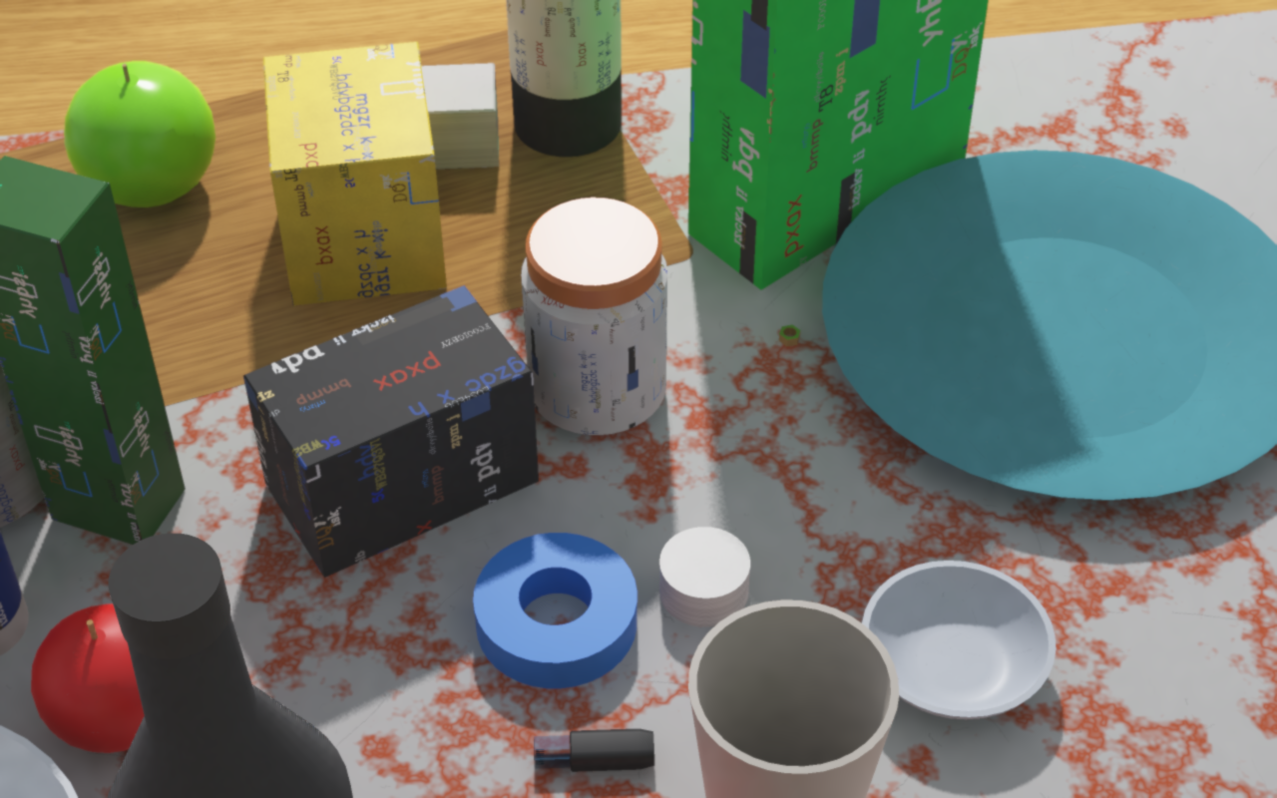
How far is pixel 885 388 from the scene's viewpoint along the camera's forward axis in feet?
3.27

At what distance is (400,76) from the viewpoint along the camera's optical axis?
104.2 centimetres

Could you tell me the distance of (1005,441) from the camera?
983mm

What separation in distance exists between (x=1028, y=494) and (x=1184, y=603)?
0.291ft

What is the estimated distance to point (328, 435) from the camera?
899mm

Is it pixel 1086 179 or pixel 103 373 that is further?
pixel 1086 179

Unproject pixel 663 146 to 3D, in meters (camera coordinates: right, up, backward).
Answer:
(0.014, 0.138, -1.144)

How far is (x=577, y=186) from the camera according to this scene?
1.12 meters

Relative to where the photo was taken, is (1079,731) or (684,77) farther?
(684,77)

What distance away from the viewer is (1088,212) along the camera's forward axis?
3.582 ft

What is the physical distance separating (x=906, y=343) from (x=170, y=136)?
15.21 inches

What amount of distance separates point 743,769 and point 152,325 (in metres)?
0.44

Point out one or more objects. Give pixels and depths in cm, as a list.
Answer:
- box [354,173]: 100.2 cm
- cube [463,115]: 110.3 cm

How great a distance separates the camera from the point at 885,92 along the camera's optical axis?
1037 millimetres

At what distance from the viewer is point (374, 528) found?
93.6 cm

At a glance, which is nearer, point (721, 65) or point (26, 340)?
point (26, 340)

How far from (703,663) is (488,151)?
1.393ft

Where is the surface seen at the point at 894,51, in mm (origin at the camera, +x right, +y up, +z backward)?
(125, 169, -1021)
